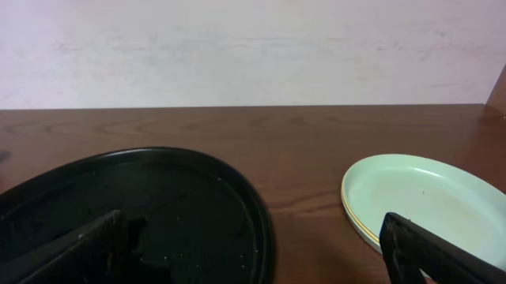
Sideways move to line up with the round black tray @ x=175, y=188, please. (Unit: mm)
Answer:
Close to 111 mm left.
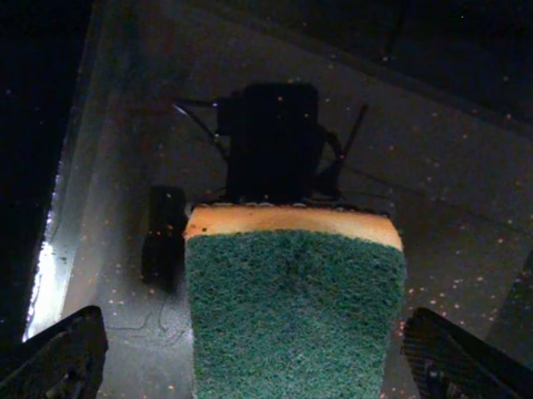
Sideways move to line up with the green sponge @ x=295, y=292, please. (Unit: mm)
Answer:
Close to 11 mm right.
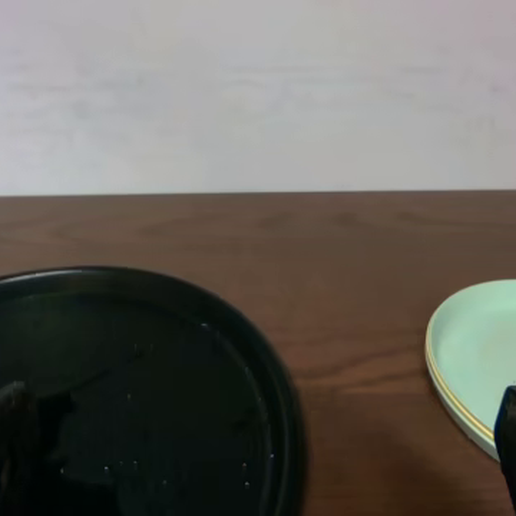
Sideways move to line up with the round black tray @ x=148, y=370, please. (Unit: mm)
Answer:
Close to 85 mm left.
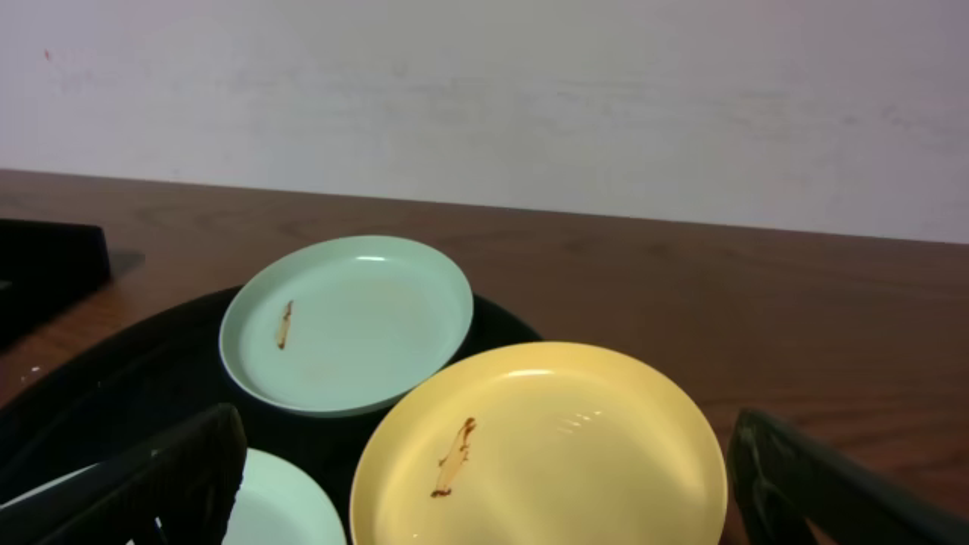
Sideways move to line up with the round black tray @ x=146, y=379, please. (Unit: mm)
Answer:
Close to 239 mm left.
